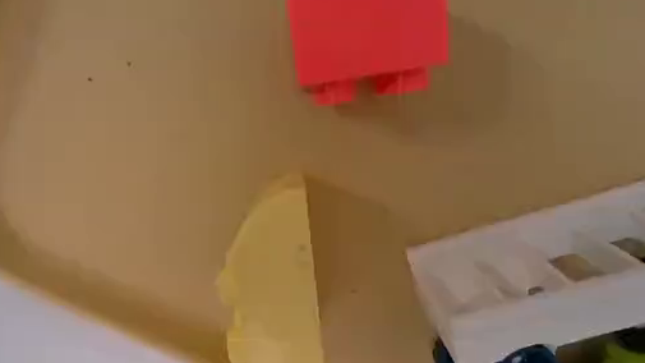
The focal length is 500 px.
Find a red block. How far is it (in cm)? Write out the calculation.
Pixel: (369, 31)
Endpoints: (293, 48), (447, 24)
Apparent span = sqrt((447 - 293)^2 + (48 - 24)^2) = 156 px
Actual span: about 3.3 cm
Distance from the camera = focal length * actual span / apparent span = 500 * 3.3 / 156 = 10.6 cm
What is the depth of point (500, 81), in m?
0.138
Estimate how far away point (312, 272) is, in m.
0.124
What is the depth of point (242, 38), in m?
0.137
